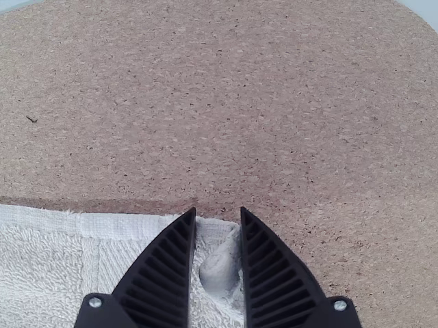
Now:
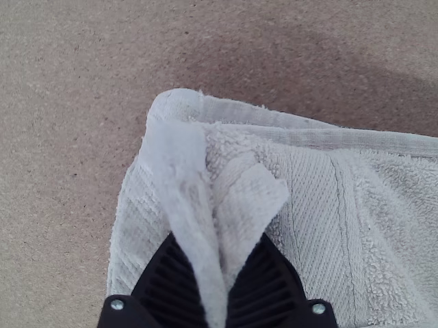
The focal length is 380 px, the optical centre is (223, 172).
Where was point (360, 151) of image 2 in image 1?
out of view
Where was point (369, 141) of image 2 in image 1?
out of view
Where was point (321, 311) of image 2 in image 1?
on the gripper
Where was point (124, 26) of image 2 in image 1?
out of view
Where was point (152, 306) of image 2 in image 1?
on the gripper
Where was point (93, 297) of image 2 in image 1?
out of view
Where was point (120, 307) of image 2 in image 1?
on the gripper
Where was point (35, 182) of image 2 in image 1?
out of view
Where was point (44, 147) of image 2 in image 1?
out of view
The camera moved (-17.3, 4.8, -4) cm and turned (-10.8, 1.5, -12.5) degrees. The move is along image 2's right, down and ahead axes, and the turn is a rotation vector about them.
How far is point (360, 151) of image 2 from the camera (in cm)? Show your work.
Match in image 1: out of view, so can't triangulate
Depth by eye: about 16.8 cm
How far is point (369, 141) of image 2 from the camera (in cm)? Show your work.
Match in image 1: out of view, so can't triangulate
Depth by eye: about 16.6 cm
